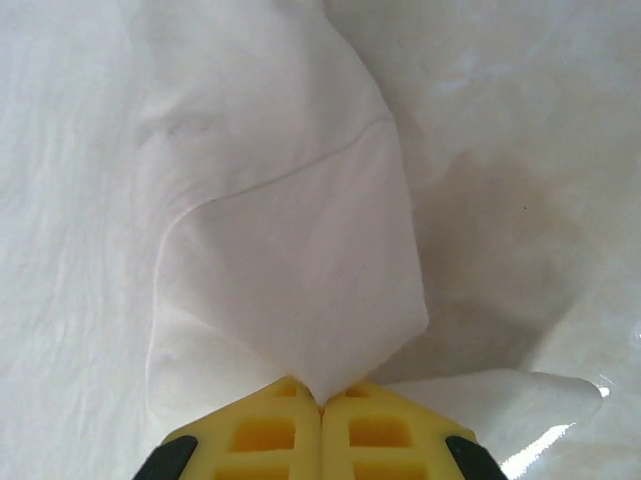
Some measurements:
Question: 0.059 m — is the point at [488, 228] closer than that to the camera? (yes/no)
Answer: No

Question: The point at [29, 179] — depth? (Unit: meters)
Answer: 0.256 m

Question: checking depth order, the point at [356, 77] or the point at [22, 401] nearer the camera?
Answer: The point at [356, 77]

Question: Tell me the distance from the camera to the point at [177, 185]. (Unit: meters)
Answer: 0.198 m

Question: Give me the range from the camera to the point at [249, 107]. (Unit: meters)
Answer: 0.176 m

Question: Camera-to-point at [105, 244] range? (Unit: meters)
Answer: 0.231 m

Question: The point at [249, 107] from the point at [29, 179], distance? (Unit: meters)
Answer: 0.180 m

